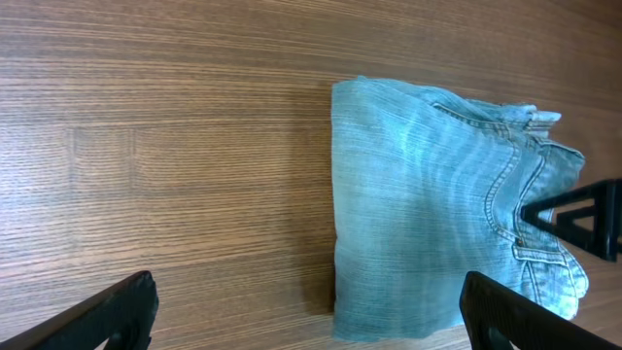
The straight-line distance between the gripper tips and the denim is 9.4 in.
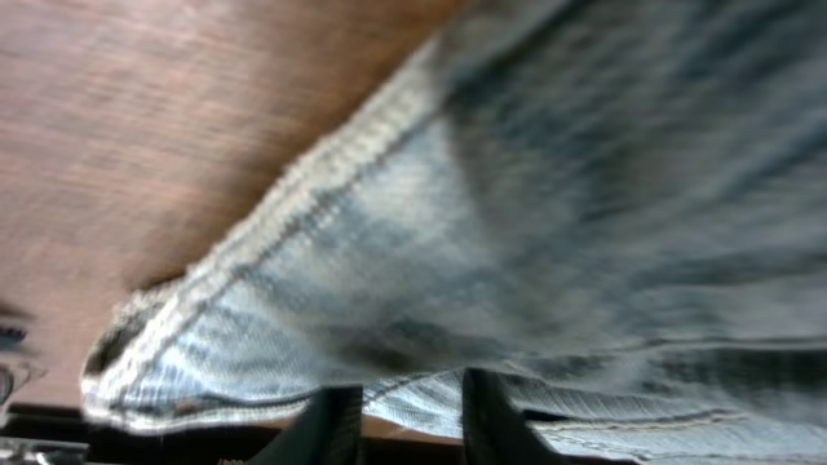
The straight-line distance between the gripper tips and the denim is 2.4 in.
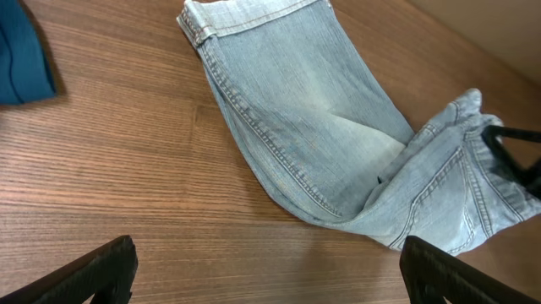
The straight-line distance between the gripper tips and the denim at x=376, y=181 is 10.6 in.
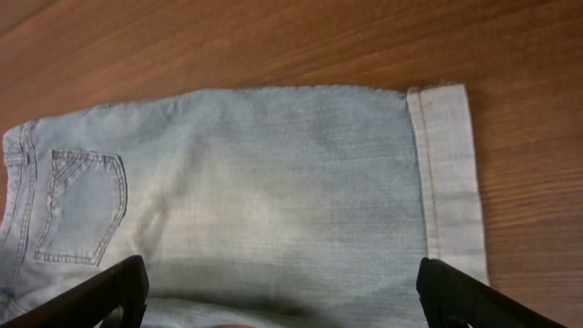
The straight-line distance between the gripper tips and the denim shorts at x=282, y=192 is 6.1 in.
